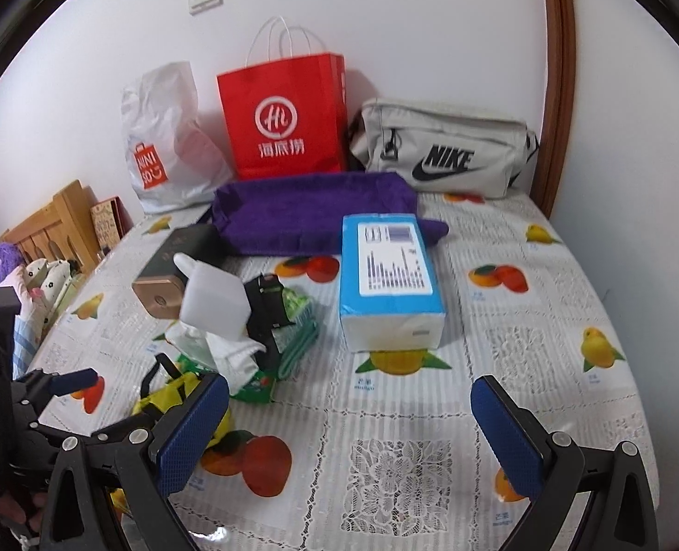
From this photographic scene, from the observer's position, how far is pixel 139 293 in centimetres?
29.2

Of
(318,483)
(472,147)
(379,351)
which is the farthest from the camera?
(472,147)

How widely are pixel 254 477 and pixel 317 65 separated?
583 millimetres

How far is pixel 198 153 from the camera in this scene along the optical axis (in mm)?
498

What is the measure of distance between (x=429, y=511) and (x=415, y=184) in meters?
0.508

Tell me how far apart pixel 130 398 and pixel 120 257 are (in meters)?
0.356

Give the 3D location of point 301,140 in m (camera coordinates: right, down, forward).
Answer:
(-0.074, -0.261, 0.504)

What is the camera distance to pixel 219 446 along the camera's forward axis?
0.196 metres

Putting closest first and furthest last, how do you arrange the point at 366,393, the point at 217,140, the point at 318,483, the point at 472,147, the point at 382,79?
the point at 318,483, the point at 366,393, the point at 472,147, the point at 382,79, the point at 217,140

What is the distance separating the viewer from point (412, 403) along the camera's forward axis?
0.711 ft

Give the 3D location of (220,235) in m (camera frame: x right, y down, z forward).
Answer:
(-0.168, -0.058, 0.378)

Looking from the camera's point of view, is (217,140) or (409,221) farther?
(217,140)

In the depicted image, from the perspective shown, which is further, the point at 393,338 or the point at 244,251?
the point at 244,251

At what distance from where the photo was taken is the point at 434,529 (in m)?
0.133

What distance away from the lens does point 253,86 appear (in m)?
0.439

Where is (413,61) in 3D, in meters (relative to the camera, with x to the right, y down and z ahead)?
(0.153, -0.468, 0.475)

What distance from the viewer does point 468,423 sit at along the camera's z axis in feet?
0.638

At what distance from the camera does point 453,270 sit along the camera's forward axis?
342 millimetres

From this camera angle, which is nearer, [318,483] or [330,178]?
[318,483]

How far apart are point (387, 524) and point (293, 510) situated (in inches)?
2.73

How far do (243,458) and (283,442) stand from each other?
0.125ft

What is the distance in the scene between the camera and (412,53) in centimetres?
46.3

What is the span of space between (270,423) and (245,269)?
222 mm
